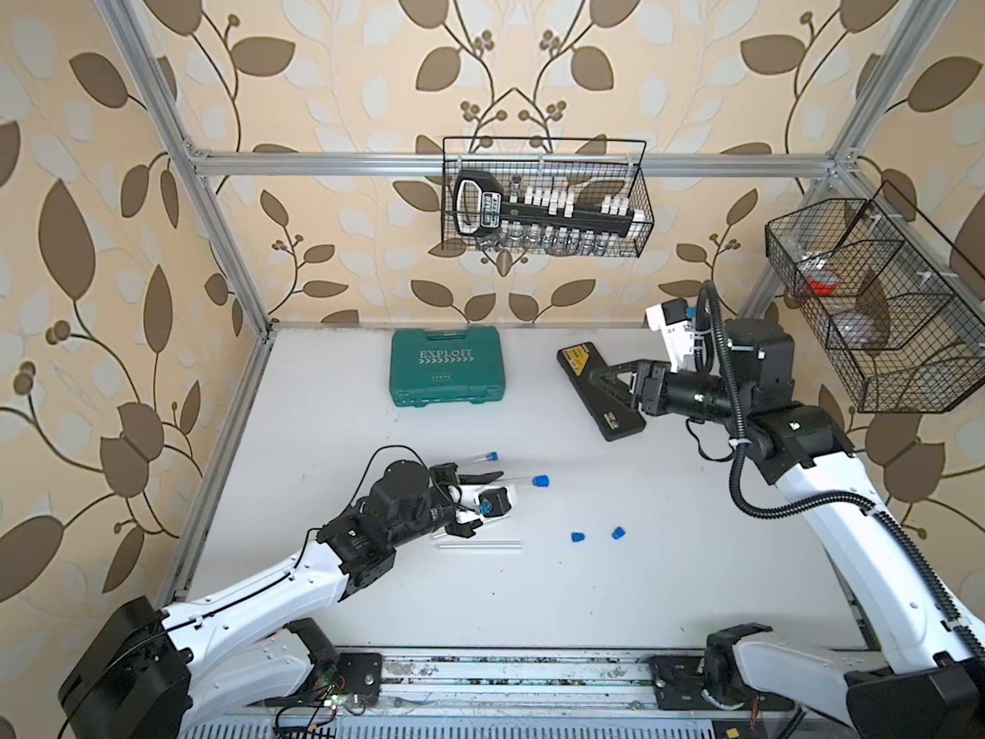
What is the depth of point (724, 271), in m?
1.135
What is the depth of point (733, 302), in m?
1.209
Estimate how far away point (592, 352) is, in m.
1.152
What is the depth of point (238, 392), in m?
1.171
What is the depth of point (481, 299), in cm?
120.5
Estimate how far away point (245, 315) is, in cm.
120.4
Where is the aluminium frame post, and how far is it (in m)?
(217, 211), 1.020 m
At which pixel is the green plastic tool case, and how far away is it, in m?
(430, 365), 1.089 m
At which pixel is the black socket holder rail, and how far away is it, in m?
(479, 208), 0.863 m
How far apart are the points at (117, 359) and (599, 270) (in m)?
0.936
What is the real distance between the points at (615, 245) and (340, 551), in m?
0.674
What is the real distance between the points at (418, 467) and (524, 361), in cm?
58.5
